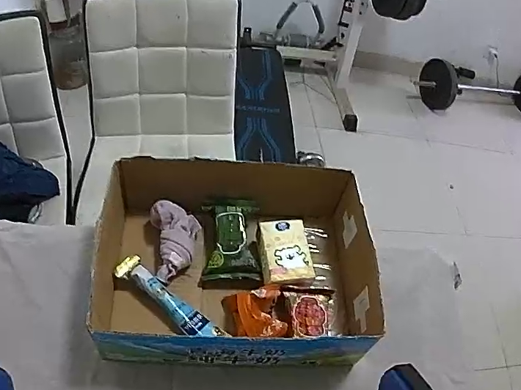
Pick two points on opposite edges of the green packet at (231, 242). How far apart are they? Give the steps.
True span ≈ 11.4 cm
Endpoints: (231, 199), (231, 281)
Span in the image = 281 - 199 = 82 px
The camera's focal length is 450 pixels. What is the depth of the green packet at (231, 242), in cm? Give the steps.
Distance = focal length × true span / span in the image = 450 × 11.4 / 82 = 62.6 cm
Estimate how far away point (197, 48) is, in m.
1.059
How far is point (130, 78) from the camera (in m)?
1.110
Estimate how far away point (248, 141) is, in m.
1.636
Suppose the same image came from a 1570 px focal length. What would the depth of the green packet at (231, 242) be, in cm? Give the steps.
Distance = focal length × true span / span in the image = 1570 × 11.4 / 82 = 218.3 cm
